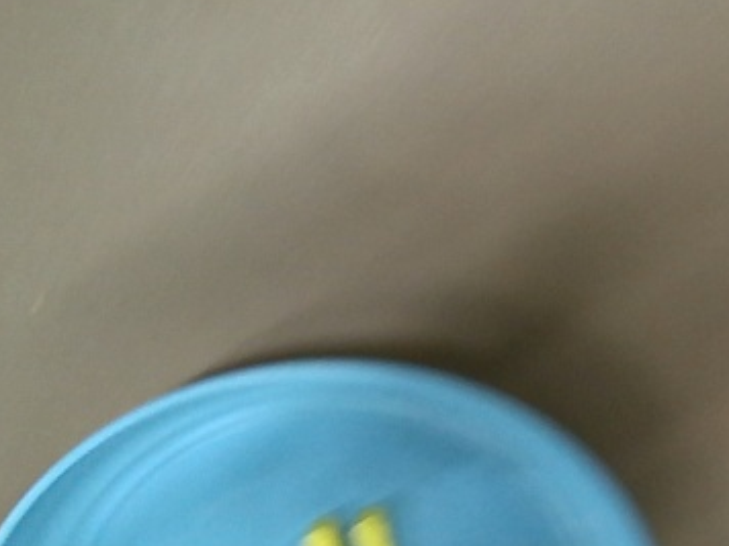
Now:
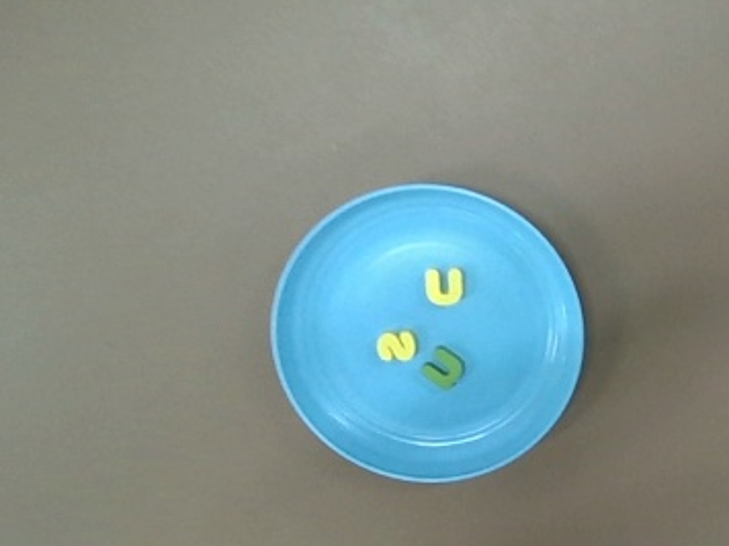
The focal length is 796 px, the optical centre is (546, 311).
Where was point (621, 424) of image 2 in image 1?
out of view
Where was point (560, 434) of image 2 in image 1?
out of view
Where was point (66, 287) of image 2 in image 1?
out of view
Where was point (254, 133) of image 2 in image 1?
out of view
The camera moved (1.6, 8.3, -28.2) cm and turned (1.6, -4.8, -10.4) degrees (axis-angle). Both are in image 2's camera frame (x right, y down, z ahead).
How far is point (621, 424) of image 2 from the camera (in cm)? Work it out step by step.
Same point in image 1: out of view, so can't triangulate
Depth by eye ≈ 54.9 cm
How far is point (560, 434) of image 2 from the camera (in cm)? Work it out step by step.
Same point in image 1: out of view, so can't triangulate
Depth by eye ≈ 54.9 cm
